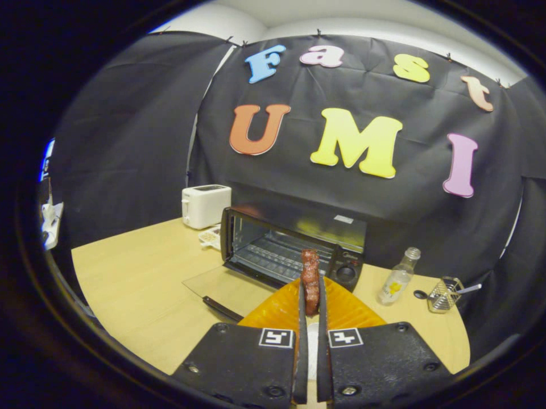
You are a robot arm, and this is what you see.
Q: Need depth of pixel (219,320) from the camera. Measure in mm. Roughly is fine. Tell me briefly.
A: The camera is separated from pixel (219,320) by 311 millimeters.
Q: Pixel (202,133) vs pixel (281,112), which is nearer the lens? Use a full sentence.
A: Of pixel (202,133) and pixel (281,112), the one in front from the camera's view is pixel (281,112).
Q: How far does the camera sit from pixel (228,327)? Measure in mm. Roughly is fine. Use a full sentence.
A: Relative to the camera, pixel (228,327) sits at a depth of 66 millimeters.
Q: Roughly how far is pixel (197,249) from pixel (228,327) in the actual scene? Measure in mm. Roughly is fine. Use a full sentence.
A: The actual distance between pixel (197,249) and pixel (228,327) is close to 633 millimeters.
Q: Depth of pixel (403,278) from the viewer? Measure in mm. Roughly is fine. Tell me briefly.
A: Pixel (403,278) has a depth from the camera of 332 millimeters.
